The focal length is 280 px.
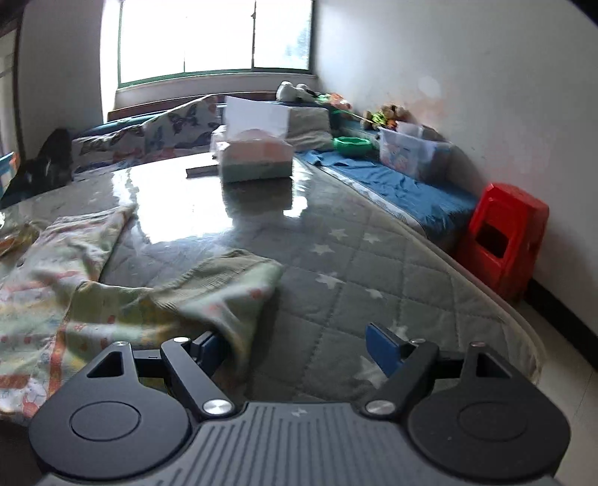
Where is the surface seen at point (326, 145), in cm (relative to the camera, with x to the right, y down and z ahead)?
(19.9, -82.1, 187.6)

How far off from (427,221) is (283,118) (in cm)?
83.5

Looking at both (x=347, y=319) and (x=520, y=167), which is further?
(x=520, y=167)

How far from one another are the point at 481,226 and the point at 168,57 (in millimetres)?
2926

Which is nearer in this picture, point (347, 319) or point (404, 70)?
point (347, 319)

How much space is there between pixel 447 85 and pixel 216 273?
1796mm

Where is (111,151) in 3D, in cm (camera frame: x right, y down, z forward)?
(-125.1, -72.3, 144.4)

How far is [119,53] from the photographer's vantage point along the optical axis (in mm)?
1669

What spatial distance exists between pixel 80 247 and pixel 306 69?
3131 mm

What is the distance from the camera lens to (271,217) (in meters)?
0.325

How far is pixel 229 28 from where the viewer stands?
6.572 ft

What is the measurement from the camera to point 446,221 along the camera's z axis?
42.64 inches

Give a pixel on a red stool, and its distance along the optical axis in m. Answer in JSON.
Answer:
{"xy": [501, 239], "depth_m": 0.980}

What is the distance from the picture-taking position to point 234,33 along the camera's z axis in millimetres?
2059

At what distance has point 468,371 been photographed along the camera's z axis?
0.066m

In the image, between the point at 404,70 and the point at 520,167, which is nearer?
the point at 520,167

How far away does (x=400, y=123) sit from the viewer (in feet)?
4.789

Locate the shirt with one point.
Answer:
[56, 269]

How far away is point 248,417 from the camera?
0.176 feet
